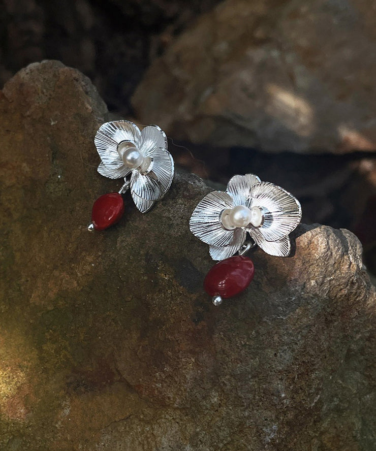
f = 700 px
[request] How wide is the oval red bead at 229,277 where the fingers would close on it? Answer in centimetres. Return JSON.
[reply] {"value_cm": 0.8}
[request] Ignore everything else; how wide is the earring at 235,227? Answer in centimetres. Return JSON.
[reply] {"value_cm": 2.3}
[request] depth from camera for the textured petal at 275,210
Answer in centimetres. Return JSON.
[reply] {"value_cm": 15.8}
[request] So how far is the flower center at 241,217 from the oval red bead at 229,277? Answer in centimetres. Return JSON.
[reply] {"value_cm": 1.5}
